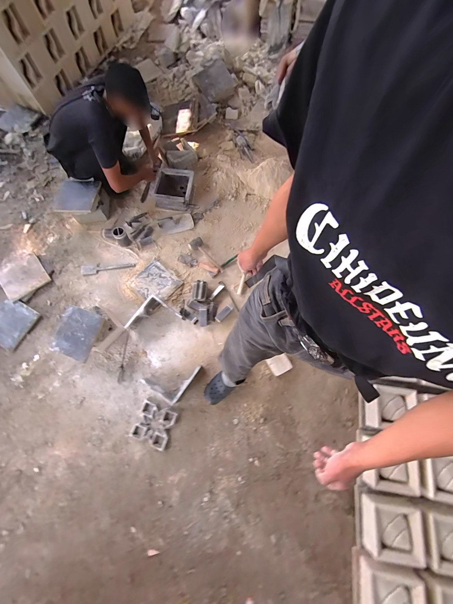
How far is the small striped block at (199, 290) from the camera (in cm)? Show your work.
Edge pixels: (199, 280), (199, 301)
True size: about 13.3 cm
Size in the image = 301 - 280 = 21 px
Focal length: about 240 px
Distance from the camera = focal length * true size / size in the image = 240 * 13.3 / 21 = 152.0 cm
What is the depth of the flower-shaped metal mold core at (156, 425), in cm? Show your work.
Edge pixels: (171, 406), (152, 447)
True size: about 23.9 cm
Size in the image = sqrt((171 - 152)^2 + (447 - 406)^2) = 45 px
Distance from the camera = focal length * true size / size in the image = 240 * 23.9 / 45 = 127.5 cm
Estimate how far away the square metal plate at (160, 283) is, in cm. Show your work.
Edge pixels: (142, 269), (170, 297)
True size: about 24.1 cm
Size in the image = sqrt((170 - 142)^2 + (297 - 269)^2) = 40 px
Distance from the camera = focal length * true size / size in the image = 240 * 24.1 / 40 = 144.6 cm
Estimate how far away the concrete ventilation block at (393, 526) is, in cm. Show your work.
Edge pixels: (394, 497), (394, 564)
True size: about 30.3 cm
Size in the image = 564 - 497 = 67 px
Distance from the camera = focal length * true size / size in the image = 240 * 30.3 / 67 = 108.5 cm
